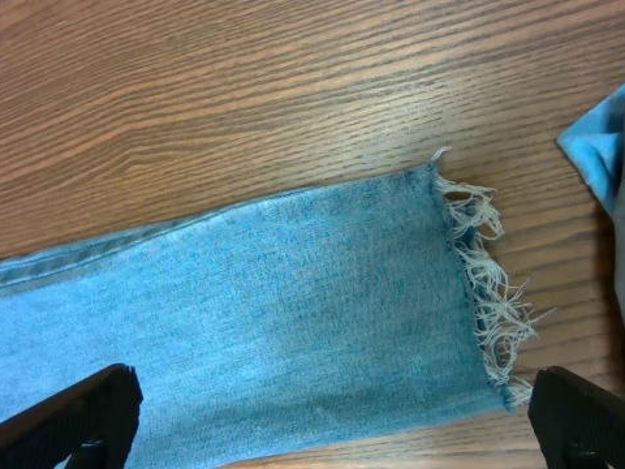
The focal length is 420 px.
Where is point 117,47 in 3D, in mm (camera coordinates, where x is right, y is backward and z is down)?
(-111, -246, -107)

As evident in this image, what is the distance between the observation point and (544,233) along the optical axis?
0.668 ft

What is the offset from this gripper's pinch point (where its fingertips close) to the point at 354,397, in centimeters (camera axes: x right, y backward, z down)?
(2.0, -14.9, 6.0)

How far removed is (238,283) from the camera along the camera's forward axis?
0.819 feet

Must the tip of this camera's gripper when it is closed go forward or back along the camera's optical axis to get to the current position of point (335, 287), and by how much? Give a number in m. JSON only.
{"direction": "forward", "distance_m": 0.140}

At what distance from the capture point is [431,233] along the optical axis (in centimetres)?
21.5

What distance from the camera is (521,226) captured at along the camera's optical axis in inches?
8.11

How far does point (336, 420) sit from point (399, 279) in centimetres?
9.4

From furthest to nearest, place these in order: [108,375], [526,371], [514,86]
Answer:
[526,371], [514,86], [108,375]

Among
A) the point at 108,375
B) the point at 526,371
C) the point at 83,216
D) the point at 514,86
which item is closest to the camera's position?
the point at 108,375

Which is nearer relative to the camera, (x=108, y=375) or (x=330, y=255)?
(x=108, y=375)

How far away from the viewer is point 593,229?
0.648 ft

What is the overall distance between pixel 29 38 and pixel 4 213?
0.367 ft

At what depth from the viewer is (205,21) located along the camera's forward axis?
0.230m

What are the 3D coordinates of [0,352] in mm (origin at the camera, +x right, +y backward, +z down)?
(-217, -304, 82)

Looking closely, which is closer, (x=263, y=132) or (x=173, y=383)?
(x=263, y=132)

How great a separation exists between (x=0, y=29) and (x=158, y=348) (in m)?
0.217

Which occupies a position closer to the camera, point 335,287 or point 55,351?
point 335,287

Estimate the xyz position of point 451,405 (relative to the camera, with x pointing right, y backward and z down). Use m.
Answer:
(0.077, -0.229, 0.095)

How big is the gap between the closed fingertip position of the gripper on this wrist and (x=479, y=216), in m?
0.147

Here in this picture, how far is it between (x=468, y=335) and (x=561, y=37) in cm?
15.2

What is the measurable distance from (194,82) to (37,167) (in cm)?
12.2

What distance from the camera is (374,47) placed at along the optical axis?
0.688ft

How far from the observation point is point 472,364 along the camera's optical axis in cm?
22.2

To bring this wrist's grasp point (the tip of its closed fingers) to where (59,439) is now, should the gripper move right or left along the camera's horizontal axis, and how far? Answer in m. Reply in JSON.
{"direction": "left", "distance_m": 0.046}

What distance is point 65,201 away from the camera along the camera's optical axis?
0.273 metres

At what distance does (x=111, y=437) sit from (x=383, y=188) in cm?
16.6
